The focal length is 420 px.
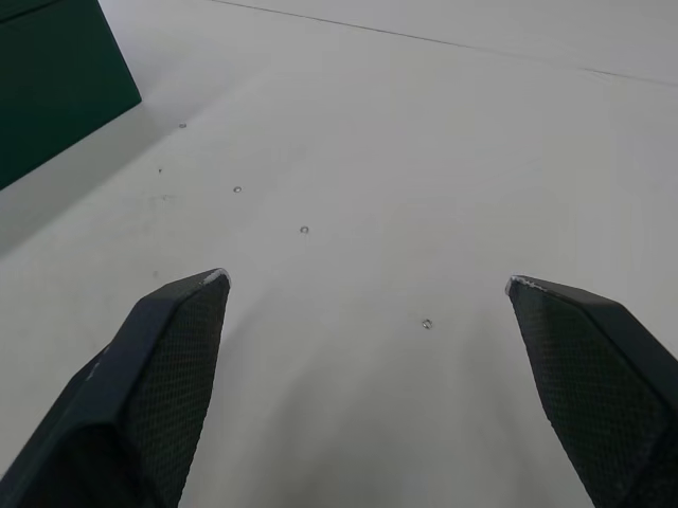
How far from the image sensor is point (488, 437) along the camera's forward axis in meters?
0.102

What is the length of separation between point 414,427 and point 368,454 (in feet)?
0.046

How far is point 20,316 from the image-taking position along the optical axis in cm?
13.9

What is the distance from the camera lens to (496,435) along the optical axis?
3.98 inches

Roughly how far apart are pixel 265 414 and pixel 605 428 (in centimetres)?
7.8

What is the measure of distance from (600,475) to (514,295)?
4.2 cm

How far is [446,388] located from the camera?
0.113m

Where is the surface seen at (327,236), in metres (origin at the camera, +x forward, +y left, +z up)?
(0.154, 0.004, 0.007)

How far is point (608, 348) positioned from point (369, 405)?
6.4cm

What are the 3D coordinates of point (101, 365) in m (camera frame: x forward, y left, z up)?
(0.060, 0.035, -0.016)

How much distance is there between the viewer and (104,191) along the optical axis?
18.2 cm

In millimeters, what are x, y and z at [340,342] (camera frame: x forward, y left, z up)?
(125, 0, -26)

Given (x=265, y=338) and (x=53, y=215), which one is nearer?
(x=265, y=338)

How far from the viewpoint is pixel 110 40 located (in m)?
0.208

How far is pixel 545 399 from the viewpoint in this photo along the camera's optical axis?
3.38 inches

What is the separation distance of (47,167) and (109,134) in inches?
1.30

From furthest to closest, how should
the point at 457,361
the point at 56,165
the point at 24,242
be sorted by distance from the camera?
the point at 56,165
the point at 24,242
the point at 457,361

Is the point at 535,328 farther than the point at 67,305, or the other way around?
the point at 67,305

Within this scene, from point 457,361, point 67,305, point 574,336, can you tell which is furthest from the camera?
point 67,305

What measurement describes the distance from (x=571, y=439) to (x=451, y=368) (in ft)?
0.136

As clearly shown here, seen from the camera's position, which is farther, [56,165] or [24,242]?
[56,165]

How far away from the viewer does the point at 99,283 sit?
0.484 ft

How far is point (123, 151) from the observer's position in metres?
0.201
